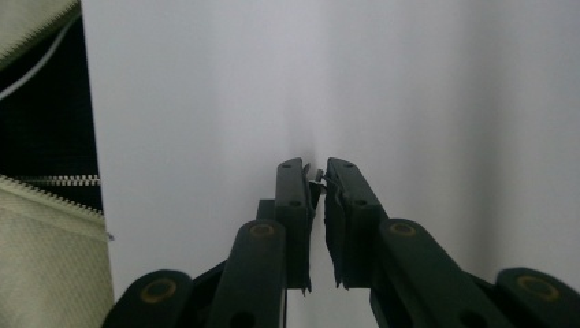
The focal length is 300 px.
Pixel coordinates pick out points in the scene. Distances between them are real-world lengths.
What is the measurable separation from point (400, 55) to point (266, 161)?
0.066 m

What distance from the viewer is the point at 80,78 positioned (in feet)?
0.508

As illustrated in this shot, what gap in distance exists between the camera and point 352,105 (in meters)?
0.116

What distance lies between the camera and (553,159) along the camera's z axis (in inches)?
4.54

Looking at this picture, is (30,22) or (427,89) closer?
(427,89)

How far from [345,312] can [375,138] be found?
73mm

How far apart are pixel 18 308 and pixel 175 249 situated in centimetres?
9.3

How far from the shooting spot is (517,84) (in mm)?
113

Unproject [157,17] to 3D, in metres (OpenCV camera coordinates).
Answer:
(-0.051, -0.057, 0.115)

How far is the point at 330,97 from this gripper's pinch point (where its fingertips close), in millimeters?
33

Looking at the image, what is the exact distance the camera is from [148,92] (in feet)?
0.387

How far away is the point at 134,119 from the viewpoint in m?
0.119

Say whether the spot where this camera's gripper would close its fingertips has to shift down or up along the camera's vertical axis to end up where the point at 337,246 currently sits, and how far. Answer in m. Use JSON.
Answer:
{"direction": "down", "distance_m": 0.017}

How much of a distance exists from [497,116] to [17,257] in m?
0.220

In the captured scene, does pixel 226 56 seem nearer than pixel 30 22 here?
Yes

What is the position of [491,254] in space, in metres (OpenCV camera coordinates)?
(0.082, 0.037, 0.120)

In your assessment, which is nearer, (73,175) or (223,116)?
(223,116)

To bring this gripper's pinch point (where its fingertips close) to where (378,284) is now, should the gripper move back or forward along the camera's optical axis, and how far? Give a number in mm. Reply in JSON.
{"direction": "back", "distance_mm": 38}

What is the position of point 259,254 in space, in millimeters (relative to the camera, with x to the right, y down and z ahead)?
(-7, 20, 64)

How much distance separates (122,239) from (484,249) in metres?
0.150

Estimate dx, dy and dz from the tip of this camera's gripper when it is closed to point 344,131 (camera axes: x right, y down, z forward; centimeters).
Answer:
(1.3, -1.9, 0.4)

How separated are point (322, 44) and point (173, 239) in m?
0.099

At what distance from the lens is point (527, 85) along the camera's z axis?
113 mm

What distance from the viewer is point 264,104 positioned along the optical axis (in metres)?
0.117

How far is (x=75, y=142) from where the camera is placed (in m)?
0.153
